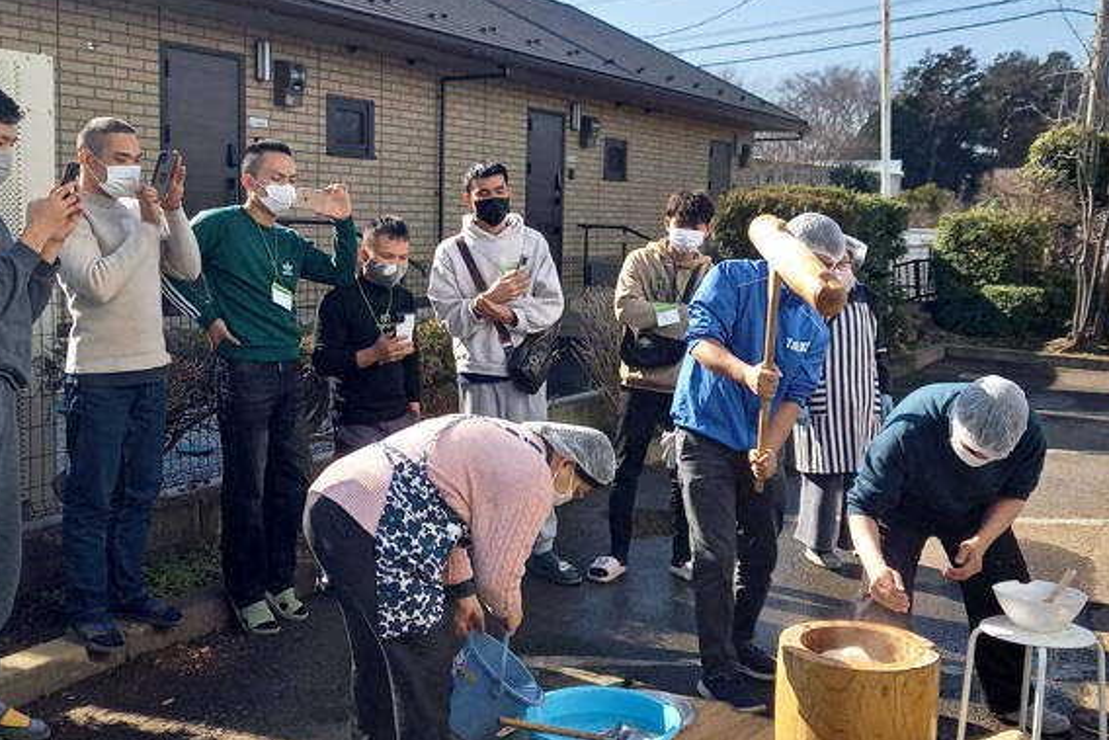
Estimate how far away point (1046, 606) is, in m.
3.910
